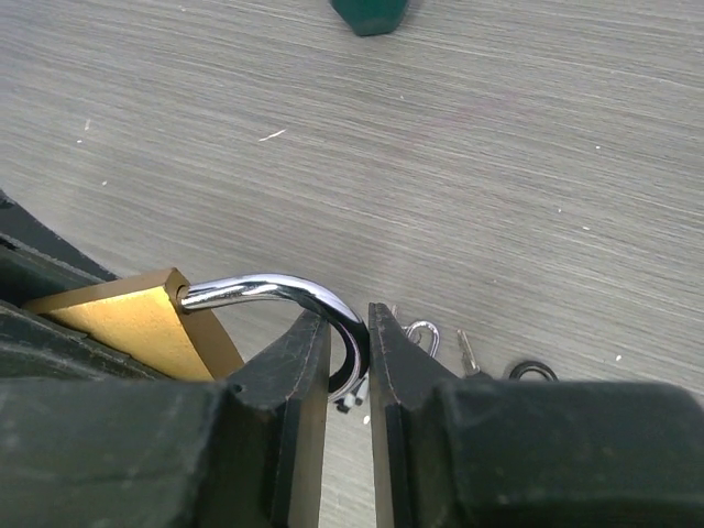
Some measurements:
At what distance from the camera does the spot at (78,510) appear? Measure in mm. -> 28 mm
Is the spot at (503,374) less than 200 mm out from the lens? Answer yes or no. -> no
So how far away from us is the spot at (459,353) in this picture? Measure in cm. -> 29.8 cm
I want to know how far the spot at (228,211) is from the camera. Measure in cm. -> 35.3 cm
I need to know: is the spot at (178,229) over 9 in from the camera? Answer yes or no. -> yes
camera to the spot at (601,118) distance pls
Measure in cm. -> 32.0 cm
